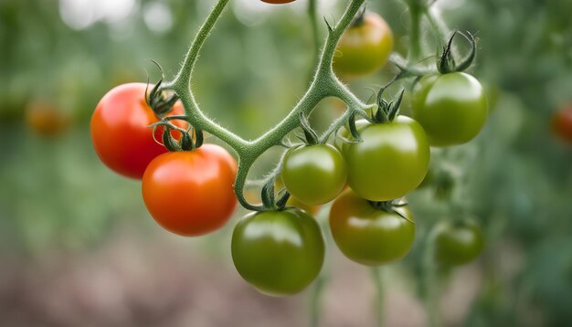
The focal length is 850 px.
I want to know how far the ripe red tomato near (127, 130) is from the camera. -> 32.1 cm
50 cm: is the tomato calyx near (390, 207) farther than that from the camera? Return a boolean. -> False
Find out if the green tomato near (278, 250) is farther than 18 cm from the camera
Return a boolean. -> True
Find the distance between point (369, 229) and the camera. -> 31.6 cm
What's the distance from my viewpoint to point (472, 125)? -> 30.5 cm
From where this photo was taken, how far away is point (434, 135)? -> 30.7 cm
